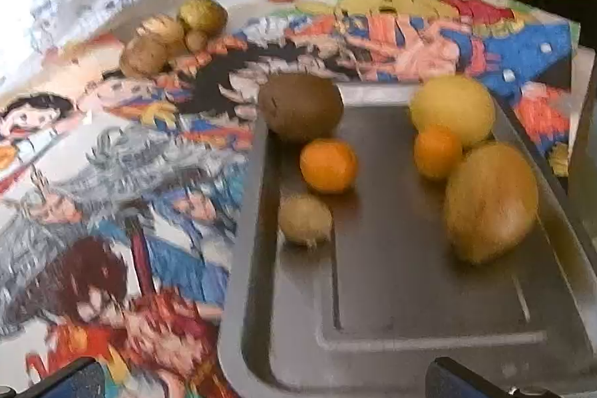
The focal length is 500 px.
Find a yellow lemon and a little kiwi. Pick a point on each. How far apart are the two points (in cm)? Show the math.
Yellow lemon: pixel (452, 108), depth ≈ 31.3 cm
Little kiwi: pixel (305, 219), depth ≈ 27.1 cm
Offset in the image plane ≈ 13.1 cm
Depth offset = 31.3 - 27.1 = 4.2 cm
Straight-line distance = sqrt(offset in the image plane^2 + depth offset^2) = sqrt(13.1^2 + 4.2^2) = 13.8 cm
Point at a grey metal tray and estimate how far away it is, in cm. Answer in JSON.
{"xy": [424, 329], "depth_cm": 23.1}
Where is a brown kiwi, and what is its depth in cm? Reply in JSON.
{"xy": [299, 106], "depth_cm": 33.3}
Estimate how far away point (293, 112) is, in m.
0.334
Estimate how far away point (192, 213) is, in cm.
30.4
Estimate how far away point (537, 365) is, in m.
0.206
